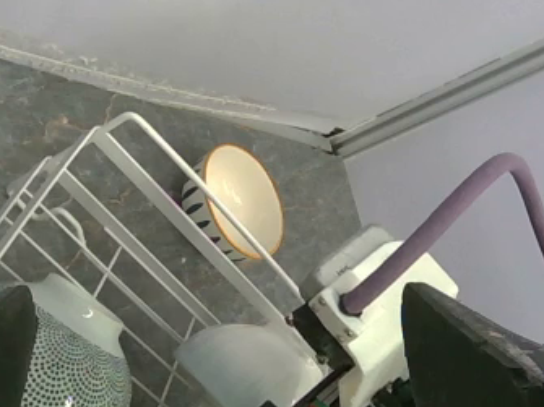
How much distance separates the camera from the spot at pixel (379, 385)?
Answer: The camera is 10.6 inches from the spot at pixel (379, 385).
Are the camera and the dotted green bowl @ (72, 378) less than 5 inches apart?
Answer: No.
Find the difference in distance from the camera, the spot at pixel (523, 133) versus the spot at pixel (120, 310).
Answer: My estimate is 12.7 inches.
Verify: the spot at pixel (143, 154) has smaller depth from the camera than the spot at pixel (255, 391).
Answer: No.
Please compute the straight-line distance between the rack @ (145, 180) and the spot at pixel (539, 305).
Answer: Straight line: 22.4 inches.
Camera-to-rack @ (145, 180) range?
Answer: Approximately 16.2 inches.
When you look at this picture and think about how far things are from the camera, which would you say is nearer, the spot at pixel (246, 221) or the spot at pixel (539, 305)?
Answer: the spot at pixel (246, 221)
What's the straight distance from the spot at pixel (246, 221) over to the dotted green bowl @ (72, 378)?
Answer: It comes to 14.2 inches.
